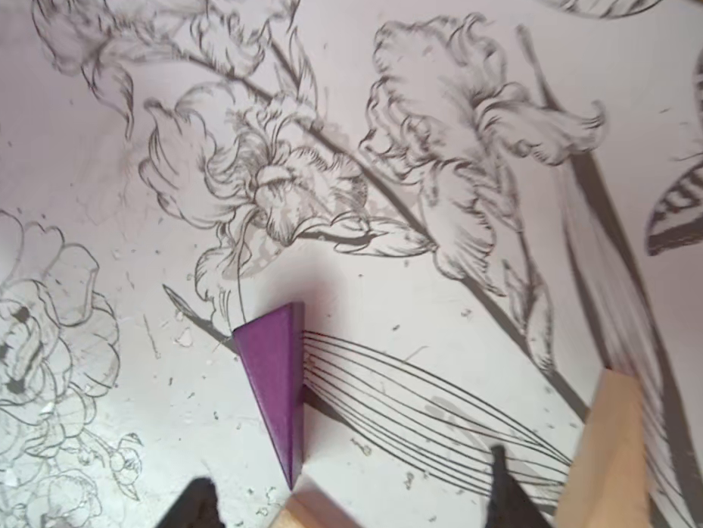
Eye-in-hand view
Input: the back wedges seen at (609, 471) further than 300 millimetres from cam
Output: No.
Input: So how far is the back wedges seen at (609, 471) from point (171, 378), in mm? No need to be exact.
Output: Straight line: 176 millimetres.
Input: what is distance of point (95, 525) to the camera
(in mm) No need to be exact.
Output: It's roughly 226 millimetres from the lens.
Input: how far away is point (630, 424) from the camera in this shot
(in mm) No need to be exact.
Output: Point (630, 424) sits about 188 millimetres away.
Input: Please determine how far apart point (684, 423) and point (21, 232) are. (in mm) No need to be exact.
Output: Around 298 millimetres, point to point.
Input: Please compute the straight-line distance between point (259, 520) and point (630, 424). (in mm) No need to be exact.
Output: It's about 149 millimetres.
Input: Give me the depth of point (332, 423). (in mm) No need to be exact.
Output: Looks like 223 millimetres.
